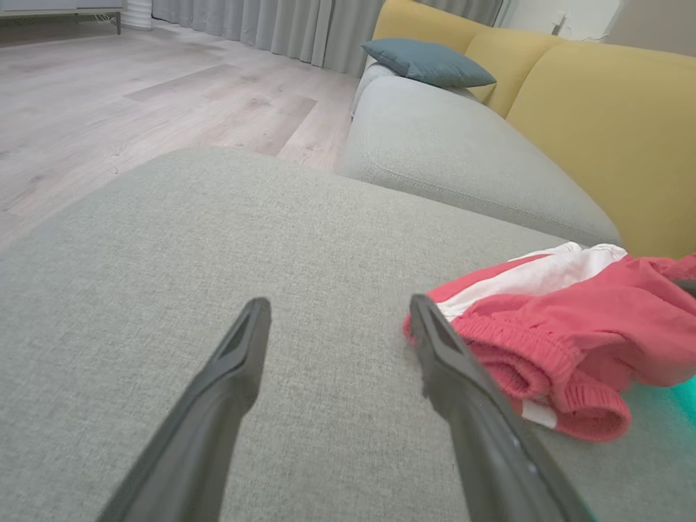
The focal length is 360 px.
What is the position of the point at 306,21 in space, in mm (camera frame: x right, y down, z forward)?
(-385, -2206, 3291)

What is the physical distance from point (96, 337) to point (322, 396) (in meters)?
0.130

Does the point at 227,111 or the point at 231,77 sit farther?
the point at 231,77

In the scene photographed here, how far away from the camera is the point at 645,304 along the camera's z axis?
0.223m

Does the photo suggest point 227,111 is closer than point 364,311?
No

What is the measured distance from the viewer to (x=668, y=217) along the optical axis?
2.182ft

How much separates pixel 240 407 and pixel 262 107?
2.027 m

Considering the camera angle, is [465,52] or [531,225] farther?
[465,52]

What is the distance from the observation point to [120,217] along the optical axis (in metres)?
0.282

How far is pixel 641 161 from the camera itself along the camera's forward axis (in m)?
0.764

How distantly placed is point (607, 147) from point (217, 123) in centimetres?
140.4

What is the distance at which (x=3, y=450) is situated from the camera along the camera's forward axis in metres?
0.139

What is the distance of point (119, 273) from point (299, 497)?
0.179 meters

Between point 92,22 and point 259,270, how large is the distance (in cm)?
342.5

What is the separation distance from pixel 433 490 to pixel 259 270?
0.175 m

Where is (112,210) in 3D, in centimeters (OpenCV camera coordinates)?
(-19.8, -4.3, 29.0)

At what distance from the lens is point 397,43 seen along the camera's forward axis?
1.718m

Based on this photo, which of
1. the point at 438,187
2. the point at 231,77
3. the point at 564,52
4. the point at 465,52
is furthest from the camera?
the point at 465,52

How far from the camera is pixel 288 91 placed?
231.3 centimetres

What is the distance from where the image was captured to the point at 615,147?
2.786 feet

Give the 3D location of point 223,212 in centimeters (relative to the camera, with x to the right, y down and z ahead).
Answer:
(-11.0, -4.3, 31.3)

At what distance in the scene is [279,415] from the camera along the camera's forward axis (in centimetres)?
17.9

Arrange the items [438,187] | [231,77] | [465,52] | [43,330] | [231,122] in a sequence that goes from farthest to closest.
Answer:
[465,52] → [231,77] → [231,122] → [438,187] → [43,330]
